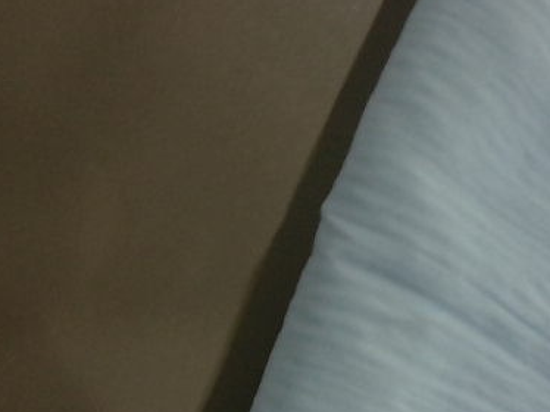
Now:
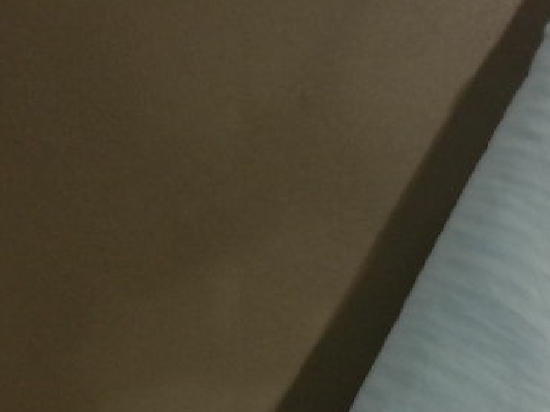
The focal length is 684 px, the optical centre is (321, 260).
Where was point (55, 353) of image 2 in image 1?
out of view
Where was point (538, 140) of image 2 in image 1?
[322, 325]
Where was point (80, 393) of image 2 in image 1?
out of view
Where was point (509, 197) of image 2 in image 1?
[303, 381]
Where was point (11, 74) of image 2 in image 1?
out of view
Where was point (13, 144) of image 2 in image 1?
out of view
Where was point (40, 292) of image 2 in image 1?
out of view
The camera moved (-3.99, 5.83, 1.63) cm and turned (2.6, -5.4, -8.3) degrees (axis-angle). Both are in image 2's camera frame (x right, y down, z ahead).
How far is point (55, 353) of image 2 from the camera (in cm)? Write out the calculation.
In image 1: out of view, so can't triangulate
Depth ≈ 14.2 cm
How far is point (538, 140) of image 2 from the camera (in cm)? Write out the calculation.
In image 1: (322, 325)
Lens distortion: small
Corrected for the turn = (322, 325) rotated by (-2.6, 5.4, 8.3) degrees = (375, 361)
Shift in y = 361 - 140 = 221 px
Pixels from centre = 361 - 260 = 101 px
Depth = (focal length * move down - pixels from centre * move ahead) / shift = (684 * 5.83 - 101 * 1.63) / 221 = (3987.72 - 164.63) / 221 = 3823.09 / 221 = 17.3 cm
